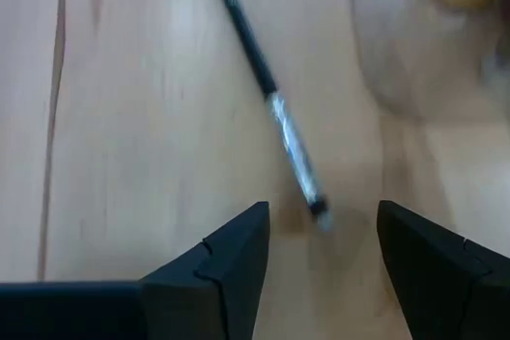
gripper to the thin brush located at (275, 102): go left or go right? left
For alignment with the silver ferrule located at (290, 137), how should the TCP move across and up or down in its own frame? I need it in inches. Move the gripper 0.6 inches to the left and 0.9 inches up.
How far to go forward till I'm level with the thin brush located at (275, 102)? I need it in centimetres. Something like 2.6 centimetres.
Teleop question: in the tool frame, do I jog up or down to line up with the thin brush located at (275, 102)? To aim directly at the thin brush located at (275, 102), the end effector must shift, in its own frame, up.
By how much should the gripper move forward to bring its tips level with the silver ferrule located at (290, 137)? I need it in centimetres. About 1.9 centimetres, forward only.
